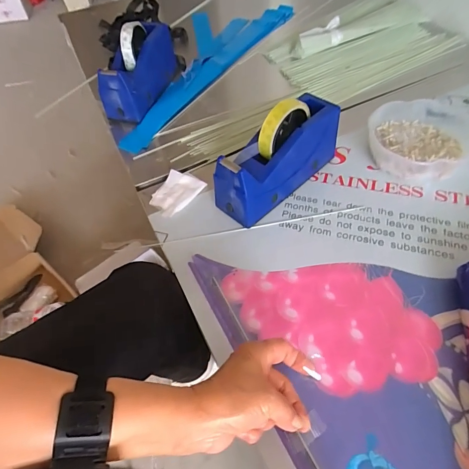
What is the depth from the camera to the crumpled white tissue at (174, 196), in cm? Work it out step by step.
Edges: (192, 175), (162, 215)
Actual span across the view ~ 7.7 cm
Span in pixels = sqrt((192 - 162)**2 + (215 - 175)**2) = 50 px
Focal length ~ 350 px
Distance from the camera = focal length * actual span / span in pixels = 350 * 7.7 / 50 = 53.9 cm
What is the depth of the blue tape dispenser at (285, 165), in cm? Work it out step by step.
Edges: (216, 207), (339, 106)
Actual span across the view ~ 22.5 cm
Span in pixels = sqrt((339 - 216)**2 + (207 - 106)**2) = 159 px
Distance from the camera = focal length * actual span / span in pixels = 350 * 22.5 / 159 = 49.5 cm
